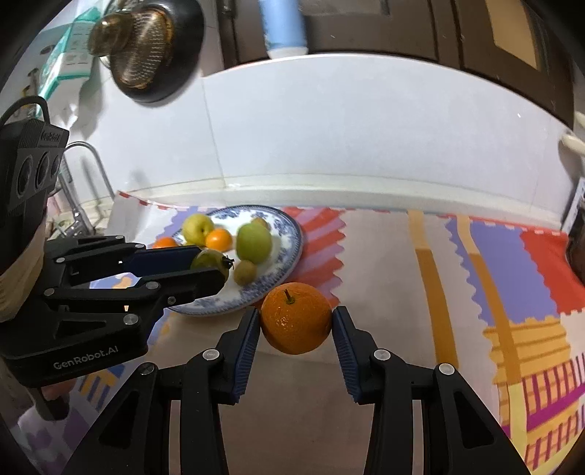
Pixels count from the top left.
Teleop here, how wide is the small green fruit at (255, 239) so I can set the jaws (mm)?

42 mm

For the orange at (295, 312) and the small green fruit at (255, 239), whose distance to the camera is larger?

The small green fruit

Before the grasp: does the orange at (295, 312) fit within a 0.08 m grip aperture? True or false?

True

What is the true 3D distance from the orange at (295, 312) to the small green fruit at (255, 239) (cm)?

15.6 cm

